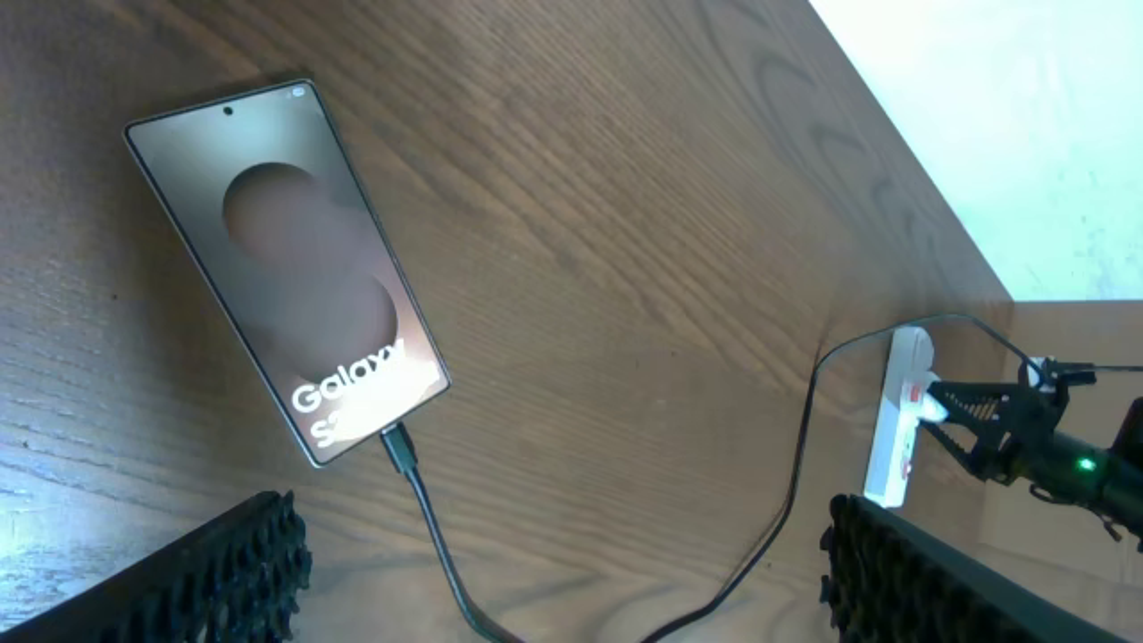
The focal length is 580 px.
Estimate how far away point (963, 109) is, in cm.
62.4
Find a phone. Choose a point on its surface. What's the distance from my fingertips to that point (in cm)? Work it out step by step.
Where the fingertips would meet: pixel (571, 528), depth ≈ 9.5 cm
Phone: pixel (240, 158), depth ≈ 24.1 cm
Ahead = object depth − fingertip depth = 24.1 − 9.5 = 14.6 cm
Right of the fingertips ≈ -14.0 cm
Down from the fingertips ≈ -10.3 cm
Straight-line distance = √(ahead² + right² + down²) = √(14.6² + (-14.0)² + (-10.3)²) = 22.7 cm
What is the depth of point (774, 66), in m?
0.508
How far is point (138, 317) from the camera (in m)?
0.227
